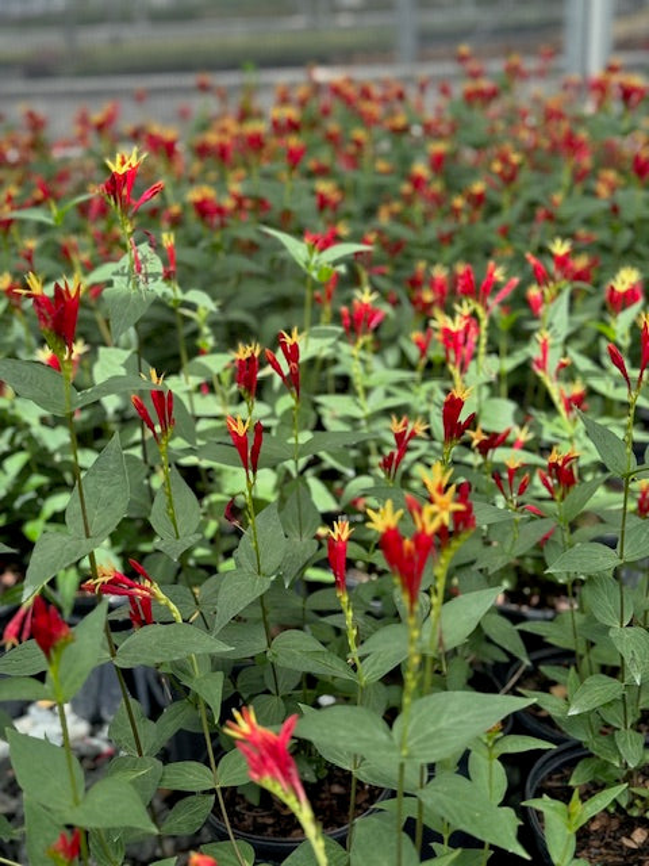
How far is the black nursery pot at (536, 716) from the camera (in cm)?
132.0
